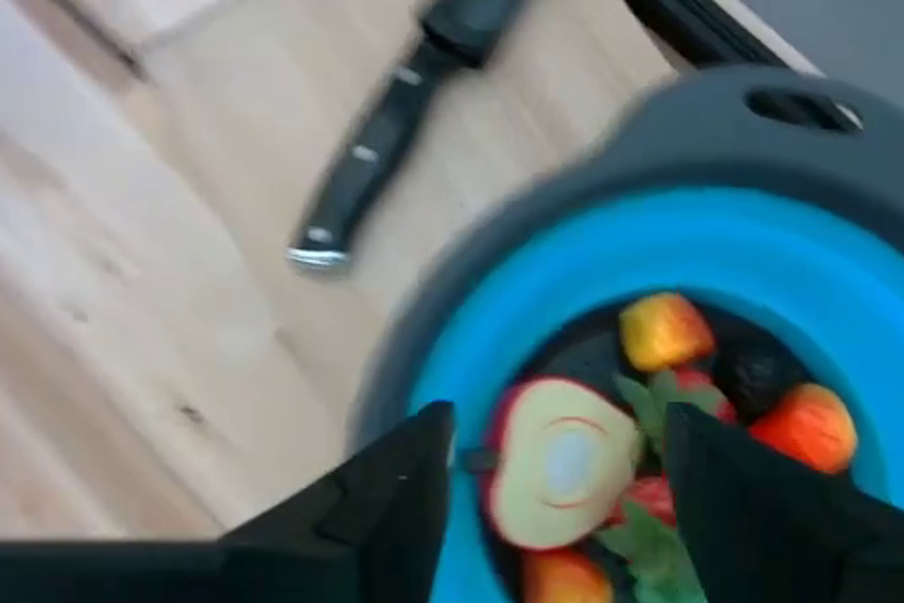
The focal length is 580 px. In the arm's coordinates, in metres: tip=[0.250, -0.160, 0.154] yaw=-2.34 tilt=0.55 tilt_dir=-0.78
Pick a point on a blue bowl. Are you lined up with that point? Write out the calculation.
Blue bowl: pixel (720, 270)
Where the gripper would land: (535, 428)
Error right in the image ≈ 0.064 m
Error up in the image ≈ 0.053 m
Image right, in the arm's axes = (cos(yaw), sin(yaw)) = (cos(-2.34), sin(-2.34)) = (-0.696, -0.718)
Image up, in the arm's axes = (-sin(yaw), cos(yaw)) = (0.718, -0.696)
Move = error right × image right + error up × image up = 0.064 × (-0.696, -0.718) + 0.053 × (0.718, -0.696) = (-0.006, -0.083) m
New position = tip + move = (0.250, -0.160) + (-0.006, -0.083) = (0.244, -0.243) m
Distance to move = √((-0.006)² + (-0.083)²) = 0.083 m
Lined up (within 0.02 m)? 0.083 ≥ 0.02, so no
